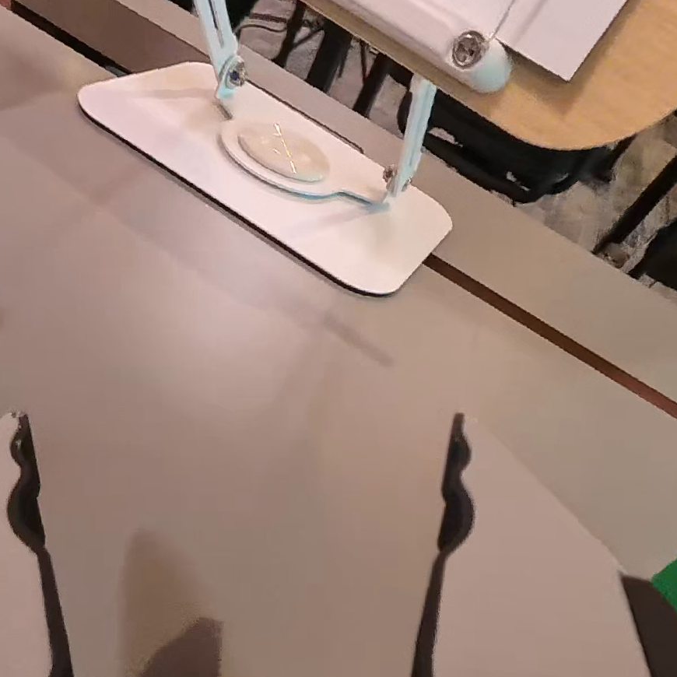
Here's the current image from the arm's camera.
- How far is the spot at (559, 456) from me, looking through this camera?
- 33.2 centimetres.
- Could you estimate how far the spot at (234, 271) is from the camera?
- 33.0 centimetres.
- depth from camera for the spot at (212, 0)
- 41.0 centimetres.
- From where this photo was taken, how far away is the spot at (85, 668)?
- 15.0 centimetres.
